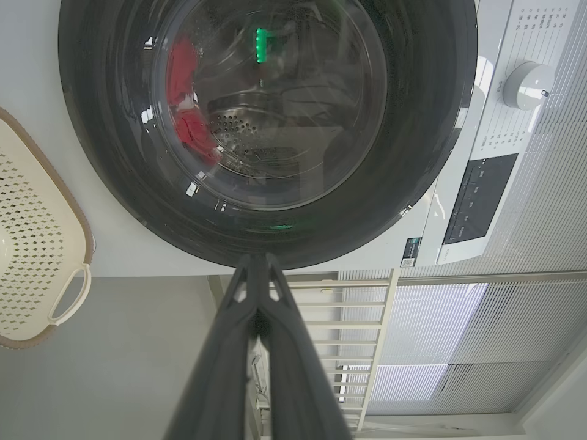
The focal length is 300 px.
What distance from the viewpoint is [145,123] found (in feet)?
1.27

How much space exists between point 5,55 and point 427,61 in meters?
0.53

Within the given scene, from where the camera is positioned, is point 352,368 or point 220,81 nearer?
point 220,81

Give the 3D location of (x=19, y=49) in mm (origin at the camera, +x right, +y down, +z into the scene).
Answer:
(-352, -221, 326)

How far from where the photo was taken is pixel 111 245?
0.51m

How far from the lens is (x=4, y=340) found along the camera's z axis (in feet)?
1.04

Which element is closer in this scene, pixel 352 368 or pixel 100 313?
pixel 100 313

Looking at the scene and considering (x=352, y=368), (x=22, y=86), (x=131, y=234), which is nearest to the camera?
(x=22, y=86)

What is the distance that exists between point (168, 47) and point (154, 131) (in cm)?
11.2

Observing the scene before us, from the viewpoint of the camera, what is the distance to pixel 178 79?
0.41m

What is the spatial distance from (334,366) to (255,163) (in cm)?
182.4

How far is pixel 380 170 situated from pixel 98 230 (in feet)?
1.57

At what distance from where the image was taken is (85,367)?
628 mm

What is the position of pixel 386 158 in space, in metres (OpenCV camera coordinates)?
(0.123, -0.082, 0.410)

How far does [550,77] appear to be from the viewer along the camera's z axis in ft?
1.25

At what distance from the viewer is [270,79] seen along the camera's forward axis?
0.43 meters

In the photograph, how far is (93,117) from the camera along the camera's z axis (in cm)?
34.7

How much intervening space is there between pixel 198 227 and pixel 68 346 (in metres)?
0.45

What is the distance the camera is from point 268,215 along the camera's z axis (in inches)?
17.83

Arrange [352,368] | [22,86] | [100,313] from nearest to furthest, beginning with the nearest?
[22,86] < [100,313] < [352,368]

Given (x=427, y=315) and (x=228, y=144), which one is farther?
(x=427, y=315)

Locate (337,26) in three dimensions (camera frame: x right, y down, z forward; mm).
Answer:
(55, -240, 367)

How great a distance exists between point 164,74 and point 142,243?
11.49 inches
